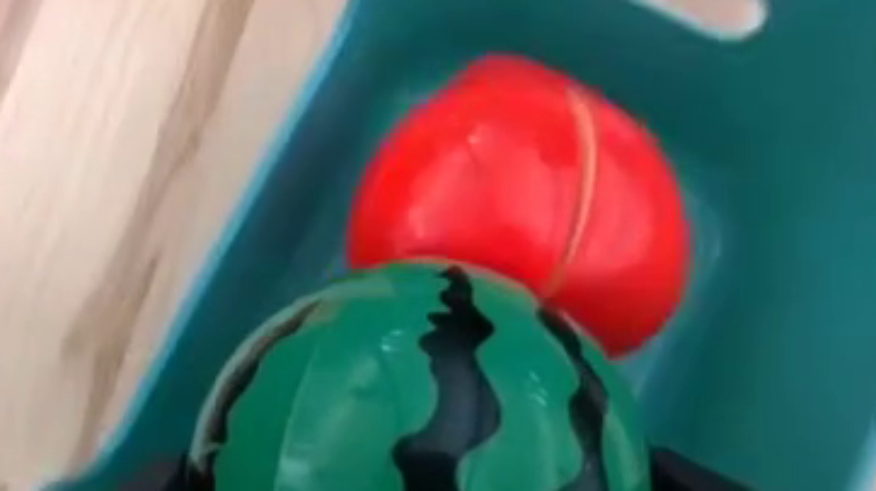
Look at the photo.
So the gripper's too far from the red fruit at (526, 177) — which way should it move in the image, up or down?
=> Up
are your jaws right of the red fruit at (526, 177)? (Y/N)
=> N
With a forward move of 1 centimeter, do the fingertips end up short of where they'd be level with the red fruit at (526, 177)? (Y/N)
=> Y
